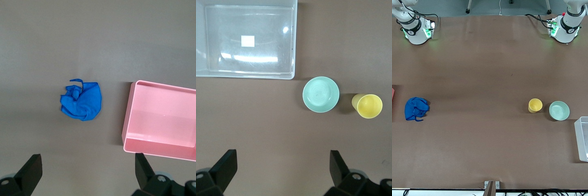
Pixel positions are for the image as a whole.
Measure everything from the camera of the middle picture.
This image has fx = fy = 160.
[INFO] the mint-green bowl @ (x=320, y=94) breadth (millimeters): 122
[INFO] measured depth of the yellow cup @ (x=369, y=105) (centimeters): 53.0
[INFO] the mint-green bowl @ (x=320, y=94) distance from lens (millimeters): 561
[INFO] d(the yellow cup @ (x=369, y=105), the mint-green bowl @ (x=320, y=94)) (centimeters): 16.6
